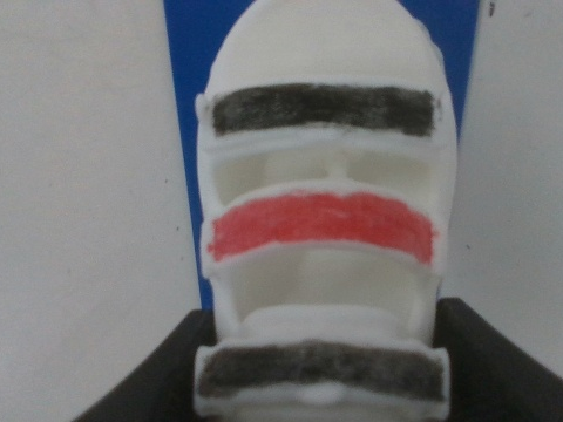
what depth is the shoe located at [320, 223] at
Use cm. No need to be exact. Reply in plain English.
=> Its depth is about 9 cm.
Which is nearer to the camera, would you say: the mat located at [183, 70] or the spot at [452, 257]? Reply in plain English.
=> The closer one is the mat located at [183, 70].
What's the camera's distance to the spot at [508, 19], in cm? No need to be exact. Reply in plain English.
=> That's 16 cm.
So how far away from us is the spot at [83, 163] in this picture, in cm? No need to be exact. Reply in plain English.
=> The camera is 19 cm from the spot at [83, 163].
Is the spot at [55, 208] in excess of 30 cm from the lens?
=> no
